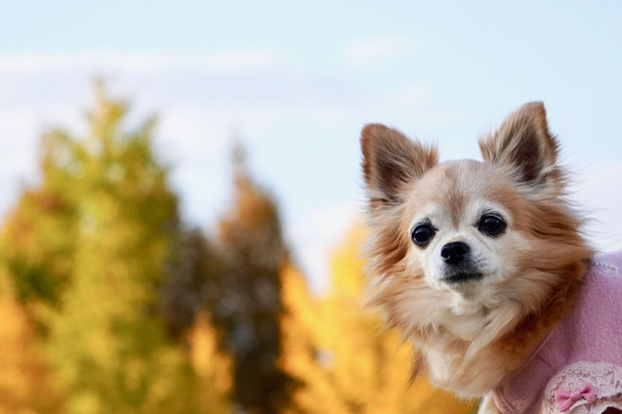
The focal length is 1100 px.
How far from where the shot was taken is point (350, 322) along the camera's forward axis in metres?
19.1

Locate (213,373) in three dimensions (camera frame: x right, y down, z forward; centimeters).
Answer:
(-192, 328, 2188)

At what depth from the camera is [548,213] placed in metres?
4.05

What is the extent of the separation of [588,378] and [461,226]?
70cm

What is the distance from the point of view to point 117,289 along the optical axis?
19.7 m

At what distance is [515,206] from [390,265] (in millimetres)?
564

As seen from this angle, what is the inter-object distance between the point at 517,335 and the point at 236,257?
1139 inches

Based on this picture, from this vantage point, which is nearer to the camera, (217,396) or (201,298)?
(217,396)

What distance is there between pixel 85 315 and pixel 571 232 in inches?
655

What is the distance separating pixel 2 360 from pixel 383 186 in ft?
58.4

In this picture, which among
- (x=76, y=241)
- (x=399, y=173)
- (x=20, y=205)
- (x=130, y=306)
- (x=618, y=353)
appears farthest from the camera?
(x=20, y=205)

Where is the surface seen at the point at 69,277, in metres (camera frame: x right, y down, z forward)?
(-5.58, 1.64, 25.89)

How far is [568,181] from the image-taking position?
4.18 meters

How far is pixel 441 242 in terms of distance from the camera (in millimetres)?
3907

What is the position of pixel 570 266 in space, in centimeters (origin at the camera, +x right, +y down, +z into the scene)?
(94, 21, 394)

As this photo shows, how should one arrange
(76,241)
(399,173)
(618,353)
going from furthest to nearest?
(76,241) → (399,173) → (618,353)

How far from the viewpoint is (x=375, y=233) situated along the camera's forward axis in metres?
4.34

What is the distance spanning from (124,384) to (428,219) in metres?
16.0

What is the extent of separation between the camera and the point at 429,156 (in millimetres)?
4367

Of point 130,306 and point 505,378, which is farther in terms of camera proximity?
point 130,306

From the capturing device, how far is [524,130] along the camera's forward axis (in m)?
4.20

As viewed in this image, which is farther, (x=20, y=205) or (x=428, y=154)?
(x=20, y=205)

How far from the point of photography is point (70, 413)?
19.2 metres
